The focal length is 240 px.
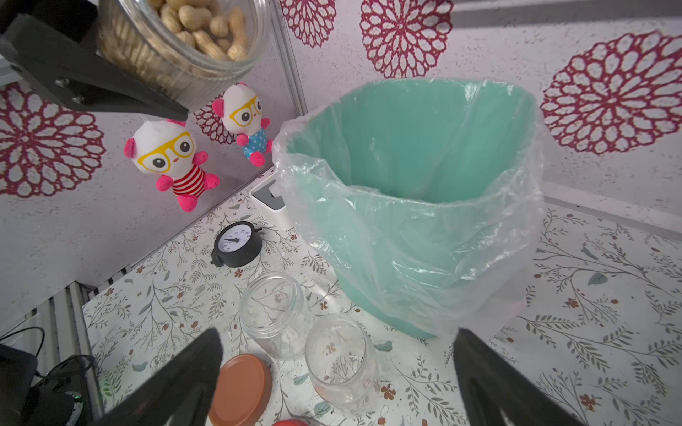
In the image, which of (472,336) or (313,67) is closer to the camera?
(472,336)

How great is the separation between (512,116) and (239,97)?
59.6 cm

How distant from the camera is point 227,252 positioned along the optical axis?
47.4cm

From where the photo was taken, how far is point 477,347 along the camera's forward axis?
8.3cm

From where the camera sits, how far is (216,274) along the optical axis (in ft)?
1.606

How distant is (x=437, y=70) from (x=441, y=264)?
1.556ft

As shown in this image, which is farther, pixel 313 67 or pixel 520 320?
pixel 313 67

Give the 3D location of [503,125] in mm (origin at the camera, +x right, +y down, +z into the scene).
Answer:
(183, -86, 264)

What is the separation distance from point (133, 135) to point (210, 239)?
27.8 cm

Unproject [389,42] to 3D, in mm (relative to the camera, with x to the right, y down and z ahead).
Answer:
(113, -346, 531)

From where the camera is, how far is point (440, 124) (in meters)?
0.315

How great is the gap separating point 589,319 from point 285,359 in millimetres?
419

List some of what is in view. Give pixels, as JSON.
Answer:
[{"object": "clear plastic bag", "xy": [425, 236]}]

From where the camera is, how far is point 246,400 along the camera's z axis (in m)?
0.311

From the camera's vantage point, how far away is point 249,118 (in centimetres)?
63.7

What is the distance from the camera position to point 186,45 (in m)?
0.138

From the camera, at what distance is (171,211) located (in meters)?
0.648

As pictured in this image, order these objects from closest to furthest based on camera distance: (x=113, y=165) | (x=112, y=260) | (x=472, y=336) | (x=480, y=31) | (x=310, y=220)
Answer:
(x=472, y=336)
(x=310, y=220)
(x=480, y=31)
(x=113, y=165)
(x=112, y=260)
